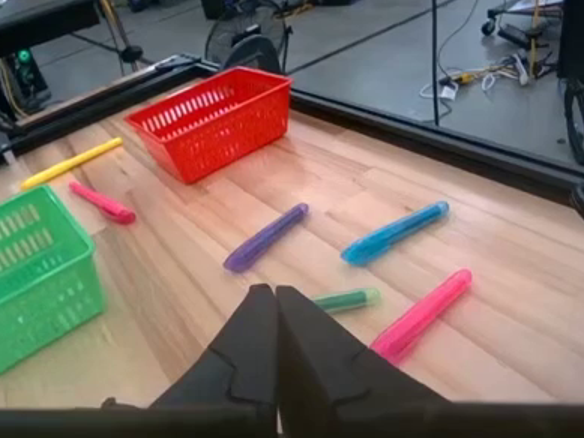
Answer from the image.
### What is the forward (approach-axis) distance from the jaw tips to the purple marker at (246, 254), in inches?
The purple marker at (246, 254) is 9.1 inches ahead.

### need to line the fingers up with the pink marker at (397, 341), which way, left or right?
Going by the photo, right.

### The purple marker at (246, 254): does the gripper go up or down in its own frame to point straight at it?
The gripper should go down.

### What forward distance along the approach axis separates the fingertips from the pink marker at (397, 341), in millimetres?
Looks like 126 millimetres.

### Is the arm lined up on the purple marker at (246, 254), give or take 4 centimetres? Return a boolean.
false

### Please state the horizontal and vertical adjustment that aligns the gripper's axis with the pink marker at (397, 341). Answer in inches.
The gripper should go 3.2 inches right and 3.7 inches down.

